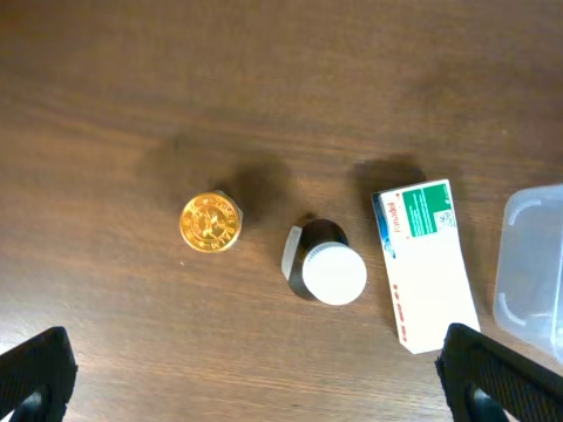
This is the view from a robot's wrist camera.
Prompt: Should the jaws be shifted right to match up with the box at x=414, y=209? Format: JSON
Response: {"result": true}

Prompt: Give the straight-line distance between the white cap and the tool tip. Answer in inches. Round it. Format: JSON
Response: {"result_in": 4}

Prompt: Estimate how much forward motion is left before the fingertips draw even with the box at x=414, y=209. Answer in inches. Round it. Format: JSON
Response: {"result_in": 7}

